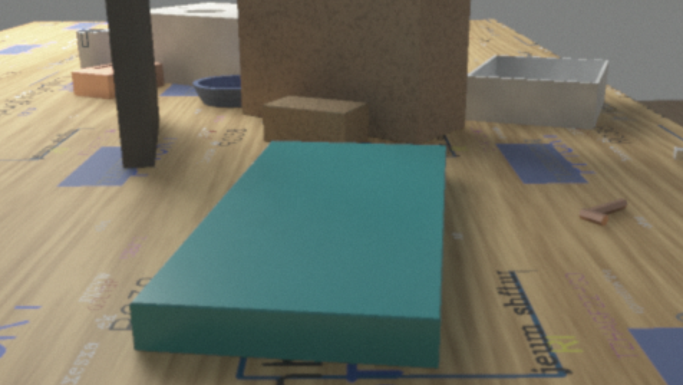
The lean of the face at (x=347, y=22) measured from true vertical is 0°.
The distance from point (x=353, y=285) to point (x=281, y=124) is 31.7 cm.
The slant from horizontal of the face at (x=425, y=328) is 89°.
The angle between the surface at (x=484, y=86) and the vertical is 0°.
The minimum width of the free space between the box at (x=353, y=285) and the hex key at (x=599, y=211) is 7.6 cm.
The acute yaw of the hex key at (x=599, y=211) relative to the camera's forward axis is 54°.
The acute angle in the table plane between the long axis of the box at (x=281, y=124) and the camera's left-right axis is 26°.
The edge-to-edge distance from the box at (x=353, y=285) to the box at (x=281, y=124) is 5.6 cm.
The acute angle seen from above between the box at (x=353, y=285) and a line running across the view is 82°.
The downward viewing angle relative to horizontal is 18°.
